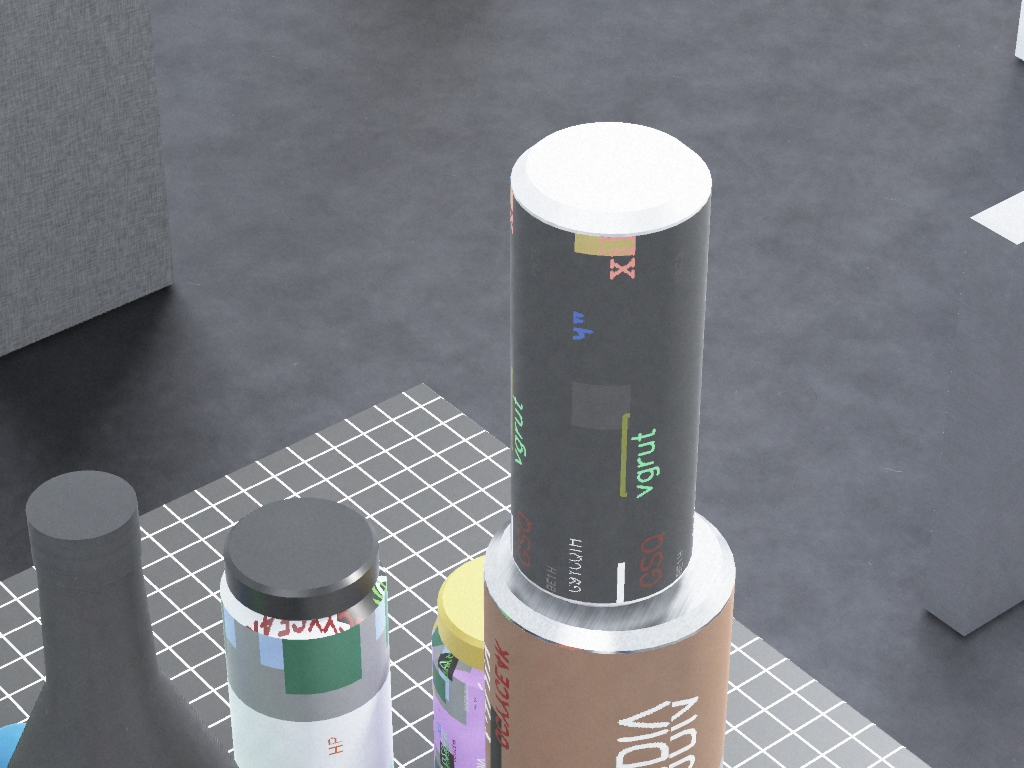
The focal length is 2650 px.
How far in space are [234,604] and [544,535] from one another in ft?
0.848

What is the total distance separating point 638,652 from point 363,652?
0.816 ft

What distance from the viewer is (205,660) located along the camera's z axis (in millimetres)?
1112

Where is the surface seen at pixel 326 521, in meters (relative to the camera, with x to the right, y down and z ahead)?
(-0.069, 0.051, 0.985)

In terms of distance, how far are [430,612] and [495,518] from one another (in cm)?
6.9

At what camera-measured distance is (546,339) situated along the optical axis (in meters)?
0.703

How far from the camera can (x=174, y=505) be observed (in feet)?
3.920

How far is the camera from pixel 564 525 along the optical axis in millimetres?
737

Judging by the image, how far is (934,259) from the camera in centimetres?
293.7

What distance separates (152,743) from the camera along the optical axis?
75.1cm

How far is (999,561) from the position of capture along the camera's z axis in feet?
7.889

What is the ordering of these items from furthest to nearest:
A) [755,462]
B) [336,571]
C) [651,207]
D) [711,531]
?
[755,462] → [336,571] → [711,531] → [651,207]

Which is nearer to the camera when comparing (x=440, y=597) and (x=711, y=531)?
(x=711, y=531)

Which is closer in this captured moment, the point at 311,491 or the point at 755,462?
the point at 311,491

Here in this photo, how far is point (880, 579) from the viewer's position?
249.9cm

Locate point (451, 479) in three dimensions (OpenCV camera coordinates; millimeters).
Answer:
(-28, 44, 1210)

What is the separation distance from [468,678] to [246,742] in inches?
3.59
